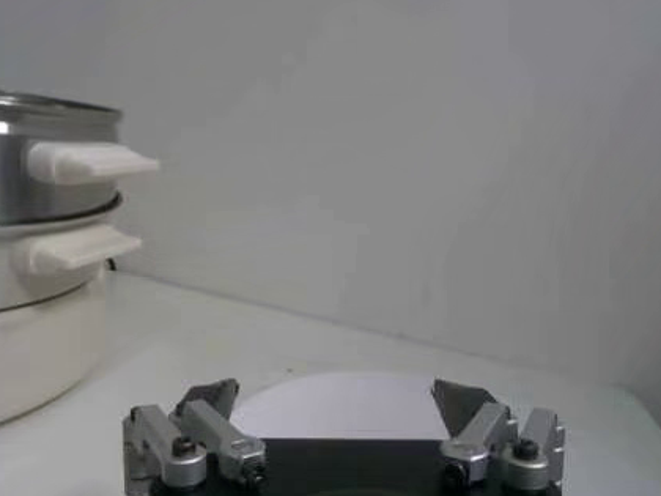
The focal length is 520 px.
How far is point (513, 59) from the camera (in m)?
0.524
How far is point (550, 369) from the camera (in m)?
0.597
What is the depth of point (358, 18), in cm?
56.4
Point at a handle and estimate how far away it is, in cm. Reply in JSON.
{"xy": [63, 162], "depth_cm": 31.1}
